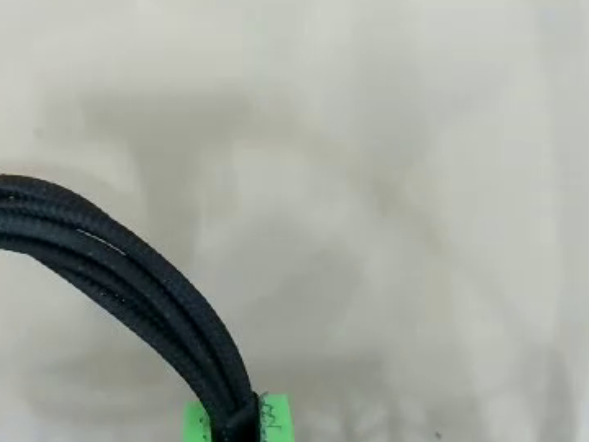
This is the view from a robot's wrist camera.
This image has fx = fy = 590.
the spot at 2,380 to the spot at 180,308 depth separation: 0.077 meters
the spot at 167,74 behind the spot at 275,441 (depth): 0.059 meters
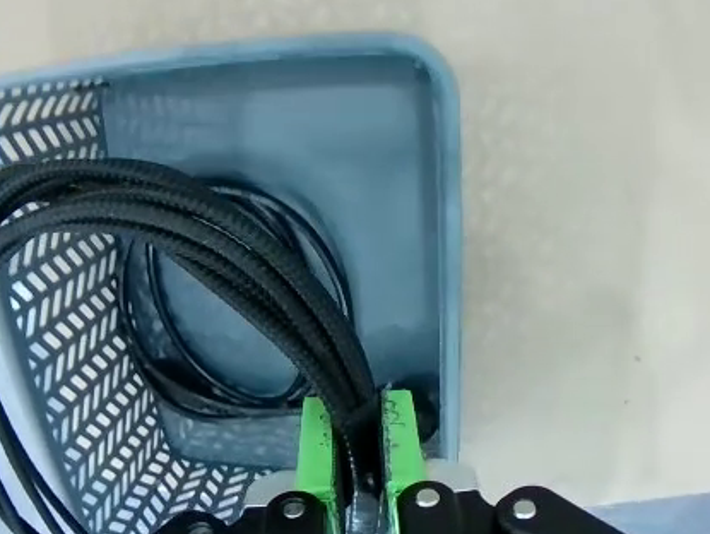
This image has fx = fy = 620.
the spot at 514,452 to the spot at 491,127 depth separation: 0.082 meters
